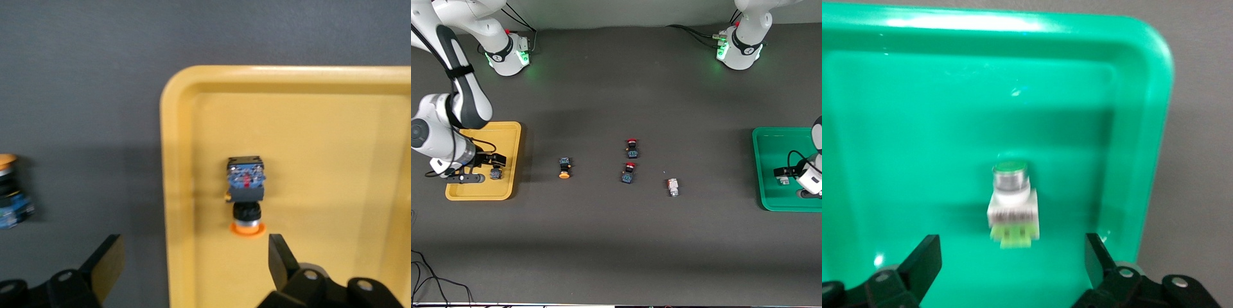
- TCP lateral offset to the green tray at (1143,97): 84 mm to the right
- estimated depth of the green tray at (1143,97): 160 mm
